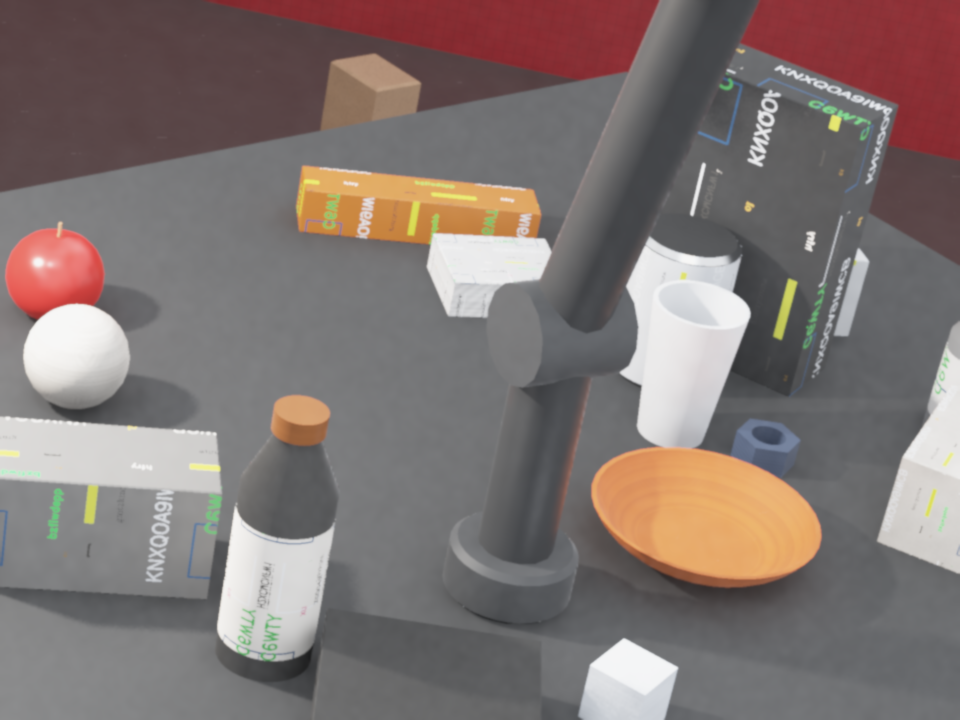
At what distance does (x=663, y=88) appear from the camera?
1.262m

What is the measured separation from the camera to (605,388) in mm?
1730

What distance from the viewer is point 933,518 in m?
1.590

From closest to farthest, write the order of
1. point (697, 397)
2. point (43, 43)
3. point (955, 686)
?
point (955, 686) < point (697, 397) < point (43, 43)

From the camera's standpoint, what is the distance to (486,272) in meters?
1.788

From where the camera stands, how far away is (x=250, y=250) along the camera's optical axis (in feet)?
5.964

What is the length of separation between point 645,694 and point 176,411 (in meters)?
0.407

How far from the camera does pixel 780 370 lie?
1761mm

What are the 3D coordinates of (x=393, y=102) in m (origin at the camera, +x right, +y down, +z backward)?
(-0.130, -0.387, -3.699)

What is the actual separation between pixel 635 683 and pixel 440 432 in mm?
320

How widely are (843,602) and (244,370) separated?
1.415 feet

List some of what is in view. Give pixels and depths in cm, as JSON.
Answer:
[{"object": "nut", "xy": [766, 446], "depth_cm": 165.8}, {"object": "box", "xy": [481, 268], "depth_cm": 179.2}]

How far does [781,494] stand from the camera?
5.246 ft

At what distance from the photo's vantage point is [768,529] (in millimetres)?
1588

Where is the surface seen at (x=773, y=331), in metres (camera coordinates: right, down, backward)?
(0.209, -0.020, -1.753)

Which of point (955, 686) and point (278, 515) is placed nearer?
point (278, 515)

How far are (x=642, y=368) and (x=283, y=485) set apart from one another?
1.544 ft

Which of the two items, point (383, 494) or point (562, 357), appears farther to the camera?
point (383, 494)
